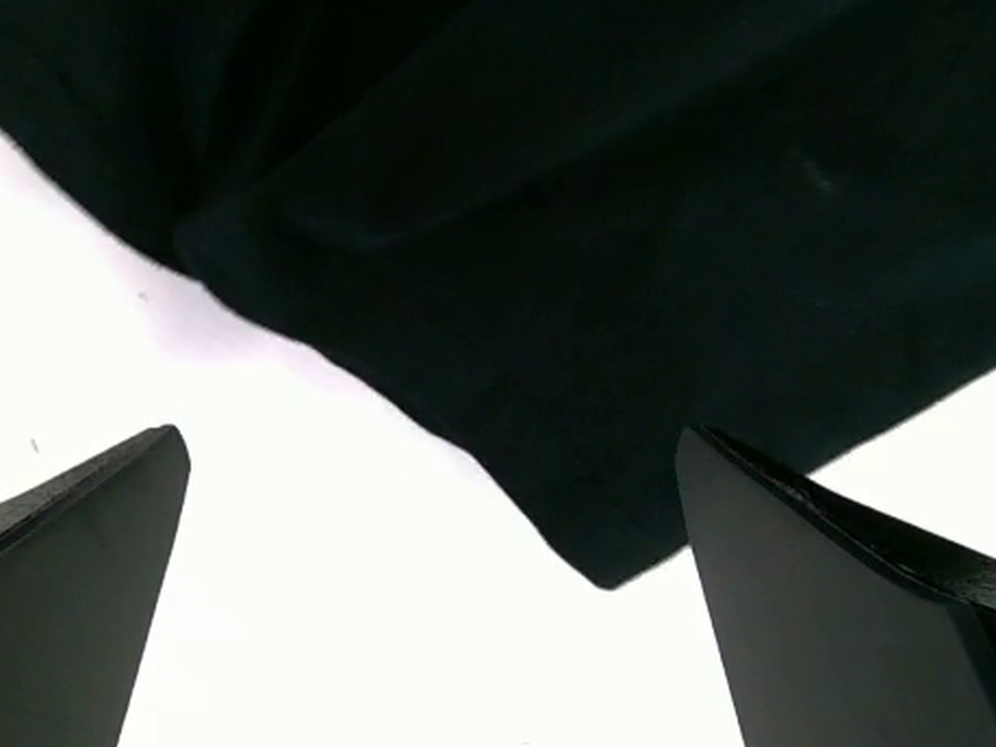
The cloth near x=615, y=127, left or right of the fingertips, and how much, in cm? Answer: Looks like 3.2 cm right.
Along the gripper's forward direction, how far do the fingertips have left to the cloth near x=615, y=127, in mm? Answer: The cloth near x=615, y=127 is 39 mm ahead.
